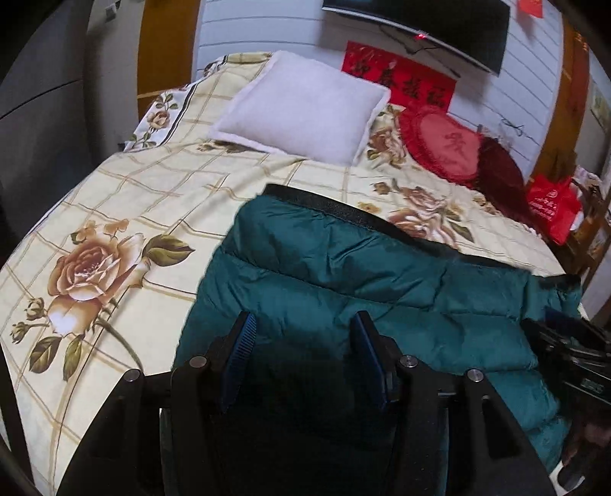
Judging by depth only, is pixel 487,233 nearer to the viewer than pixel 430,97?
Answer:
yes
Judging by depth only, is pixel 166,132 nearer to the viewer than pixel 108,299?
Answer:
no
Judging by depth only, is pixel 497,188 nearer to the viewer than pixel 162,256?
Answer:
no
In this image, is pixel 424,163 over 50 centimetres away from the camera?
Answer:
yes
